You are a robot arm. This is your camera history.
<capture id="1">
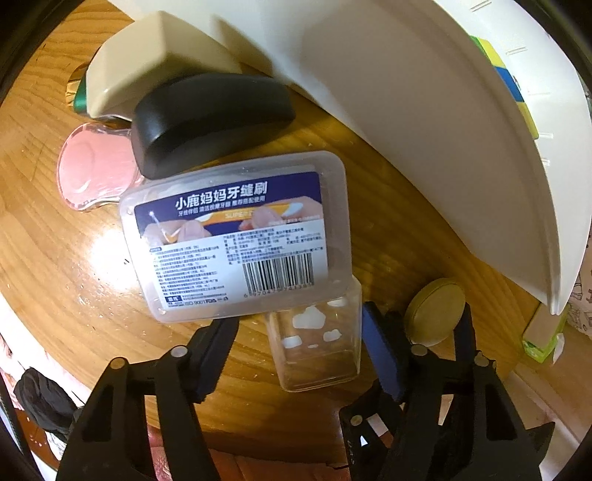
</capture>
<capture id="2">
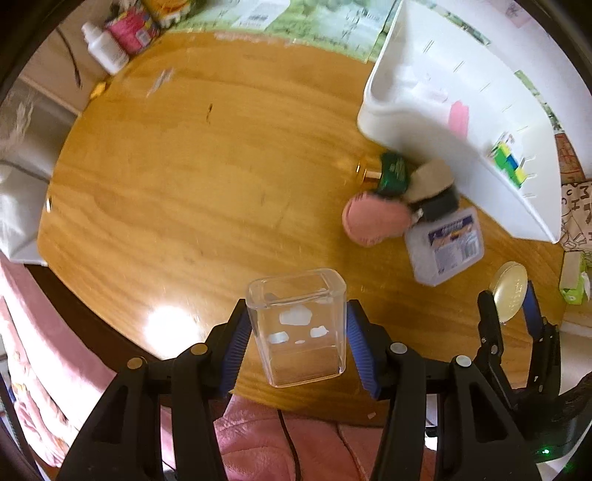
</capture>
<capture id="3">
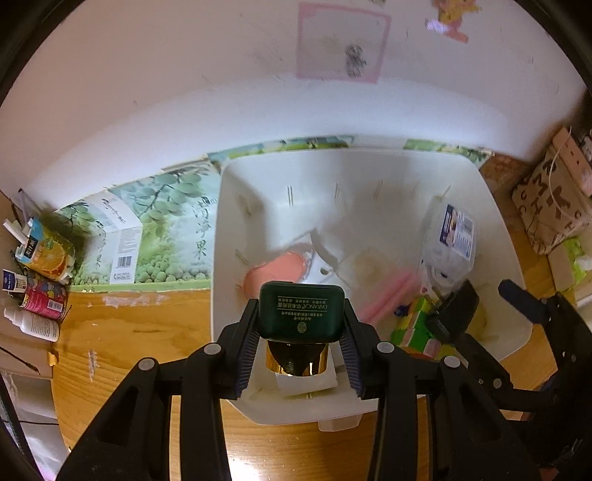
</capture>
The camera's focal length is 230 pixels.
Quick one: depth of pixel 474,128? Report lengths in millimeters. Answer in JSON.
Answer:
{"result_mm": 187}
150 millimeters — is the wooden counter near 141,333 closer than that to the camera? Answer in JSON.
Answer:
{"result": false}
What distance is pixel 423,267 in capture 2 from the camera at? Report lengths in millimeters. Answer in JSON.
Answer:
{"result_mm": 197}
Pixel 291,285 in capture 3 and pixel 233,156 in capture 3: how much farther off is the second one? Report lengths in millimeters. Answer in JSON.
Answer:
{"result_mm": 126}
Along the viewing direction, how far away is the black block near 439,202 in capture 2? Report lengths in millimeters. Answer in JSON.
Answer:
{"result_mm": 171}
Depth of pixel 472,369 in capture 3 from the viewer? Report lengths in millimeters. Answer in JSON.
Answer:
{"result_mm": 98}
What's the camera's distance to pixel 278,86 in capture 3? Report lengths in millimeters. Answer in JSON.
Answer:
{"result_mm": 155}
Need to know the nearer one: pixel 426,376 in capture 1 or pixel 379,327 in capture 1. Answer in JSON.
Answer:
{"result": "pixel 426,376 in capture 1"}
